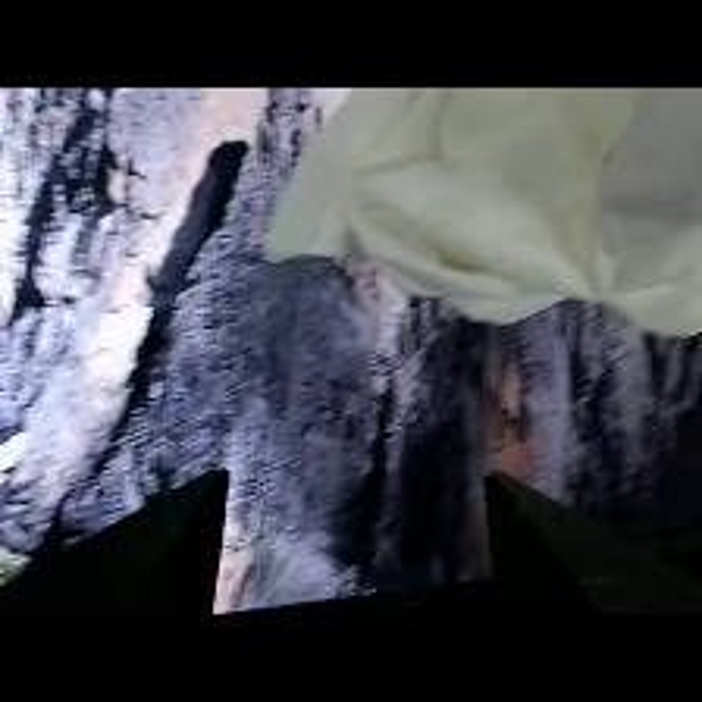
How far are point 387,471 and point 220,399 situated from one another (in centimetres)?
10.7

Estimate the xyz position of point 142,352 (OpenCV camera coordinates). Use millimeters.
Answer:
(-98, -7, 389)

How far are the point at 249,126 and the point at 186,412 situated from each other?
164 mm

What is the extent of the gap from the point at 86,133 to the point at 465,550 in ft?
1.038

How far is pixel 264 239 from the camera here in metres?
0.420

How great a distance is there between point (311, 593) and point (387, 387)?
12.4 centimetres

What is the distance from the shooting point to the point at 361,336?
1.441 ft

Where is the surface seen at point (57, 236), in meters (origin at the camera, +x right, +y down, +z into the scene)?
(-0.138, -0.066, 0.379)

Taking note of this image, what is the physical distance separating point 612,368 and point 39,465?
1.196 ft

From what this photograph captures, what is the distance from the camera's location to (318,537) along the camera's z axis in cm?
41.7

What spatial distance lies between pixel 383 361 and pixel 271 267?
0.086 metres

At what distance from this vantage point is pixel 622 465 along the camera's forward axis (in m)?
0.508

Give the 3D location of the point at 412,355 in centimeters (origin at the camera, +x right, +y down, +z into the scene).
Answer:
(4.7, -0.7, 45.1)

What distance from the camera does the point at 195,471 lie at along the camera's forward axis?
15.46 inches

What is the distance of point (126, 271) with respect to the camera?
390 mm

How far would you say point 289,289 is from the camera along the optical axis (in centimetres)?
42.4

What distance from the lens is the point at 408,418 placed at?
0.446 meters

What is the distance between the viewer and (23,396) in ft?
1.196
